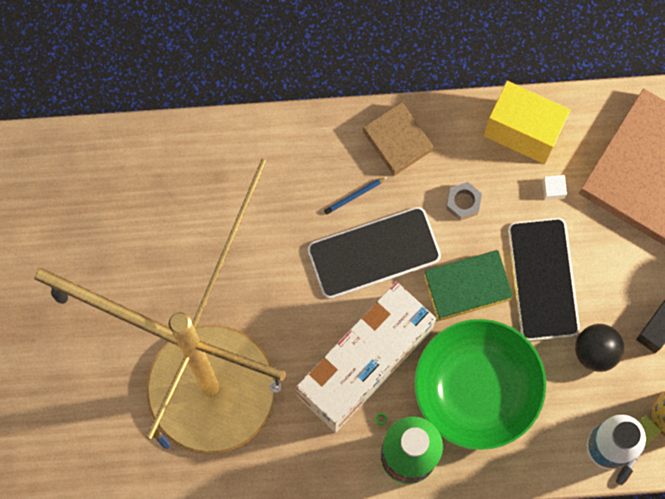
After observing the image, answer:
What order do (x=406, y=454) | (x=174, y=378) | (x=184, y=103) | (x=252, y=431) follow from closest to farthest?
(x=174, y=378), (x=406, y=454), (x=252, y=431), (x=184, y=103)

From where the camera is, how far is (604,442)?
2.086 metres

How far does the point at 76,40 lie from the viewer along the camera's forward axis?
3.219m

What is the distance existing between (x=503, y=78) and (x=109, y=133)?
110.9 centimetres

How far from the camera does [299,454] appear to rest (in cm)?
218.7

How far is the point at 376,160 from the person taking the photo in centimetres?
225.8

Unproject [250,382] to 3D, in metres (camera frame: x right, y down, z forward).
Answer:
(-0.096, 0.155, 2.190)

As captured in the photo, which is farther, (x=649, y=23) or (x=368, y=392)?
(x=649, y=23)

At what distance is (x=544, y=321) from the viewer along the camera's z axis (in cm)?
221.1

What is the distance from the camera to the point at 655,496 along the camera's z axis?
10.062 feet

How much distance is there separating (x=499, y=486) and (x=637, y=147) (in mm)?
434

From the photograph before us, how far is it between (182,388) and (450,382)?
1.029 ft

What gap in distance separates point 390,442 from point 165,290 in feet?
1.149

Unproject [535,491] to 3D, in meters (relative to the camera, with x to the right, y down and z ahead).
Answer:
(0.236, 0.281, 2.180)

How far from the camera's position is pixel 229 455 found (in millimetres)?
2187

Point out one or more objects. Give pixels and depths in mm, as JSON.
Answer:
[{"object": "block", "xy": [554, 187], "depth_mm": 2228}, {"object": "bowl", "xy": [480, 383], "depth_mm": 2200}]

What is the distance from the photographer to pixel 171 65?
3.211 m
